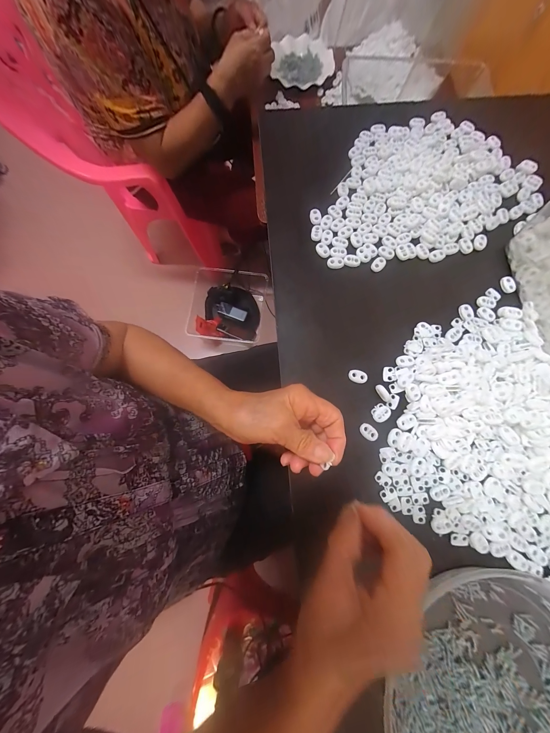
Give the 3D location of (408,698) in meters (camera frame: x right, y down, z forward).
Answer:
(0.131, 0.324, 0.235)

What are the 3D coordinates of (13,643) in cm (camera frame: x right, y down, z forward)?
(-13.8, 14.6, 12.7)

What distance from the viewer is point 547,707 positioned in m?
0.235

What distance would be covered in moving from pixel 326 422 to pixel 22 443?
0.724ft

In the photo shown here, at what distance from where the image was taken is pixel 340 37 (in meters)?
0.851

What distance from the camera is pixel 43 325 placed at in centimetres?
21.0

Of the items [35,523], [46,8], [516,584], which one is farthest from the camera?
[46,8]

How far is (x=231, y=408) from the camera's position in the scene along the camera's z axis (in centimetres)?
22.0

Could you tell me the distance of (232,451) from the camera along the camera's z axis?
0.386 m

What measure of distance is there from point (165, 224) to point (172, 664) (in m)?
1.508

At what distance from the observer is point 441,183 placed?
34.1 centimetres

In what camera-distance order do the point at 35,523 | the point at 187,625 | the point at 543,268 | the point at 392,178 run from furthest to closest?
the point at 187,625 > the point at 392,178 > the point at 543,268 > the point at 35,523

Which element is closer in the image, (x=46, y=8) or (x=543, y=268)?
(x=543, y=268)

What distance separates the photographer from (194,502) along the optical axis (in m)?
0.298

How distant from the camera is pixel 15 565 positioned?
0.141m

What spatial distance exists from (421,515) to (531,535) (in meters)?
0.119

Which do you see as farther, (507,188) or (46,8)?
(46,8)

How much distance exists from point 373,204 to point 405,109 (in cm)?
18.3

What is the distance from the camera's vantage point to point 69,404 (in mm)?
200

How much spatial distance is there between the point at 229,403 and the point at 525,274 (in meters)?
0.405

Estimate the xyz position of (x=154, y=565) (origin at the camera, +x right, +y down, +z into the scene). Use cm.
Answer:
(-10.9, 18.1, 21.9)

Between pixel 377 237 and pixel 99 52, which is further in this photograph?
pixel 99 52

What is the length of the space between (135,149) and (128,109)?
11.8cm
